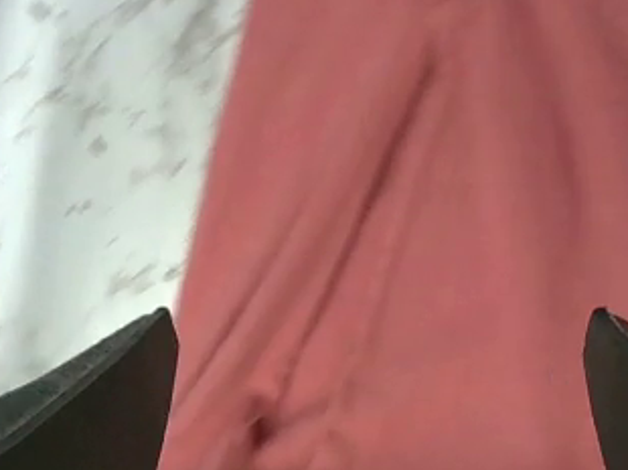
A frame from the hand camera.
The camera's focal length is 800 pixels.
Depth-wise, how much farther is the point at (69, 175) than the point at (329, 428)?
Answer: 9 centimetres
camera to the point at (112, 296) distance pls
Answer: 43 centimetres
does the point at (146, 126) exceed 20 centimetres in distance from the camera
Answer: Yes
